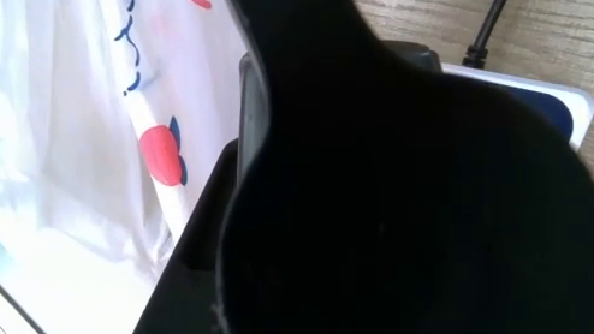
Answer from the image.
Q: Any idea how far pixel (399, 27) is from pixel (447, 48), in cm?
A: Straight line: 2.8 centimetres.
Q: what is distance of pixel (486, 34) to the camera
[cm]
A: About 18.3 centimetres from the camera.
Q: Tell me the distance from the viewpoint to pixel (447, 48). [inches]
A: The camera is 7.7 inches from pixel (447, 48).
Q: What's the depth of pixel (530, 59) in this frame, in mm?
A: The depth is 178 millimetres.
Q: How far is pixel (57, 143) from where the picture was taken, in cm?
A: Pixel (57, 143) sits about 27.4 centimetres away.
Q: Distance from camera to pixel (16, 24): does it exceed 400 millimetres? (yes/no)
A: No.
